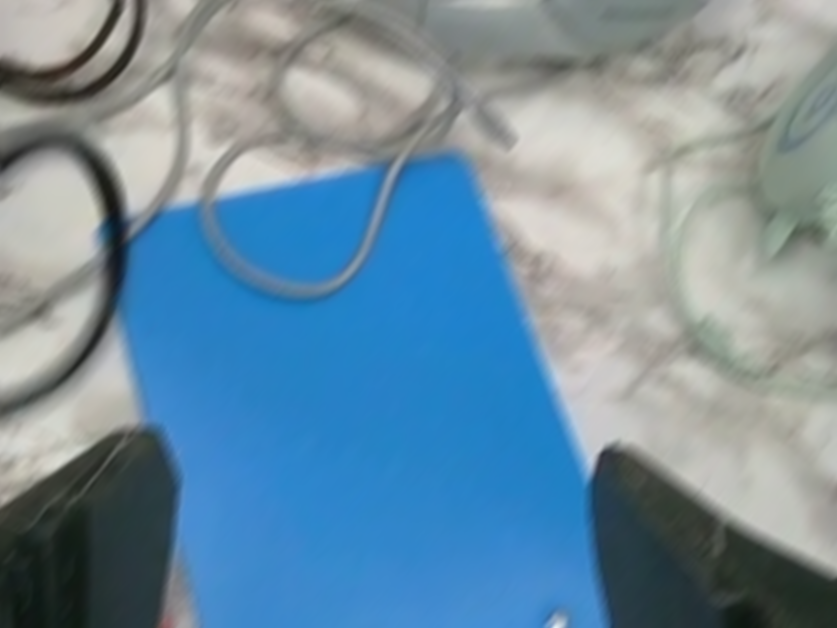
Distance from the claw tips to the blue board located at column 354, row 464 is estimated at 25.0 cm.
